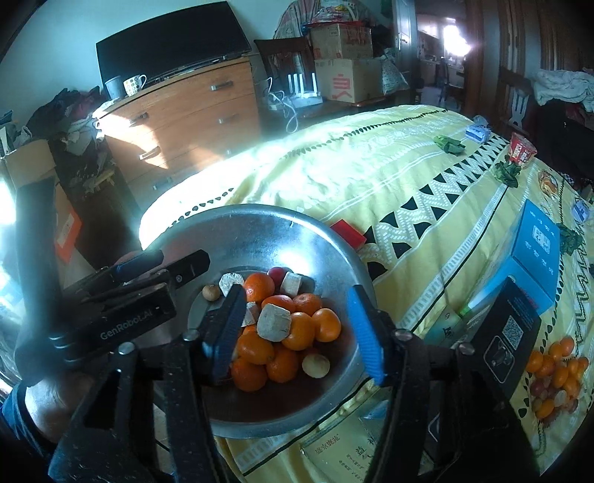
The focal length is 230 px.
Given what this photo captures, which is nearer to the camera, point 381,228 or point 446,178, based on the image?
point 381,228

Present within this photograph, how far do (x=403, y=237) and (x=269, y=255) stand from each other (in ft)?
0.73

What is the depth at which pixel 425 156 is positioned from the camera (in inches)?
20.61

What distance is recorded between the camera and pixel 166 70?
0.76 m

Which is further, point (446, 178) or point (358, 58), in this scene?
point (358, 58)

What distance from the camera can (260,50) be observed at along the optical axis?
110.5 cm

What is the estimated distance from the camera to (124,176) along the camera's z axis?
0.84 meters

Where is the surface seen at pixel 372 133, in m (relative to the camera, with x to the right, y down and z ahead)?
(0.246, -0.320, 0.629)

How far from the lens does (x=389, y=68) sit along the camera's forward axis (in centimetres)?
132.9

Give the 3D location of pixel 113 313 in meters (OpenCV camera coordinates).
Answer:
(-0.085, 0.036, 0.079)

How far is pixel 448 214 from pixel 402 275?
19.6cm

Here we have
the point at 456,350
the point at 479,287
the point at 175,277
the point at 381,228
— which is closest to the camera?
the point at 456,350

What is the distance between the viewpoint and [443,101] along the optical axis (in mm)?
2983

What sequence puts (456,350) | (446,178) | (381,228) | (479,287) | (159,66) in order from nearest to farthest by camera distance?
(456,350), (479,287), (381,228), (446,178), (159,66)

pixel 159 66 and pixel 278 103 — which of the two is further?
pixel 278 103

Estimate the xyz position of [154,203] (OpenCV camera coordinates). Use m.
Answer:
(-0.353, -0.085, 0.505)

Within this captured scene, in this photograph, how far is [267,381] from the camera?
21.1 centimetres

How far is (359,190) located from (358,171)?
0.249 ft

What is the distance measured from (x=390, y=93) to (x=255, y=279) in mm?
1890

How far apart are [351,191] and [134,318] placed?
429 mm

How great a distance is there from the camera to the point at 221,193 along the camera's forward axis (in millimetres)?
464

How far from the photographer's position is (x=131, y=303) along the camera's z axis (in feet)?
0.28

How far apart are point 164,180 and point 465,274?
119.3 cm
